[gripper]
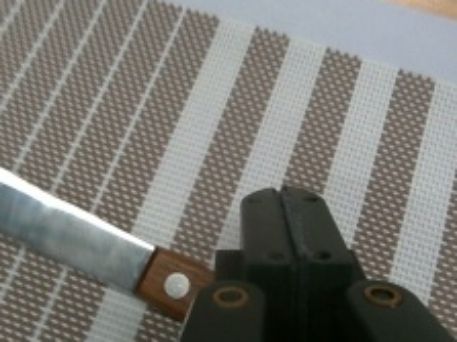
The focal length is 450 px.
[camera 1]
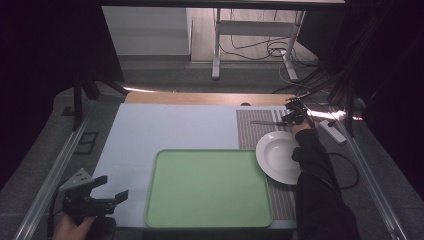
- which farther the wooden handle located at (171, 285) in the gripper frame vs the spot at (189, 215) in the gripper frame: The spot at (189, 215) in the gripper frame
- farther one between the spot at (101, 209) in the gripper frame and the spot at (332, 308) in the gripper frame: The spot at (101, 209) in the gripper frame
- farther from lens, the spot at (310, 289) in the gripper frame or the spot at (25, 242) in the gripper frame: The spot at (25, 242) in the gripper frame
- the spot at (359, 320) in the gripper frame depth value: 0.06 meters
